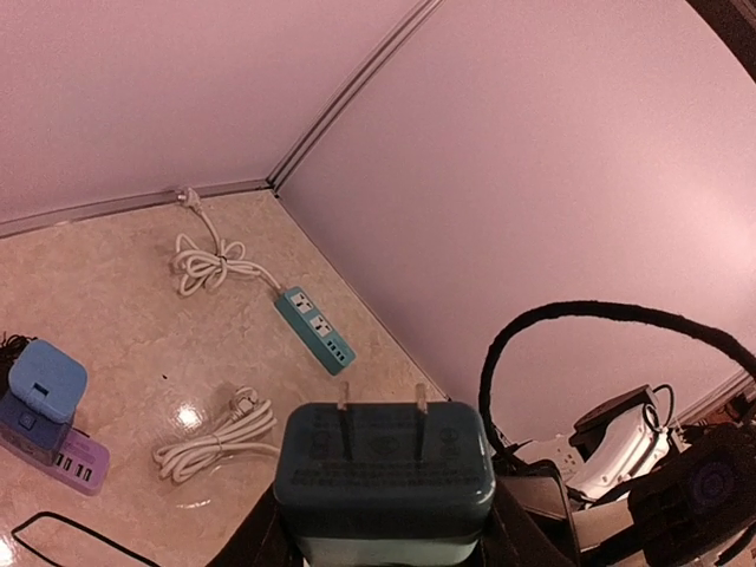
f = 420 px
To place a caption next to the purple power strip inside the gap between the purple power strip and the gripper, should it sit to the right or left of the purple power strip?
Right.
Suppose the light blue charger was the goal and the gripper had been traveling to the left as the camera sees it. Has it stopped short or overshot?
Stopped short.
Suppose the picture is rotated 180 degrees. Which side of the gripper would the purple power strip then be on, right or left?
Right.
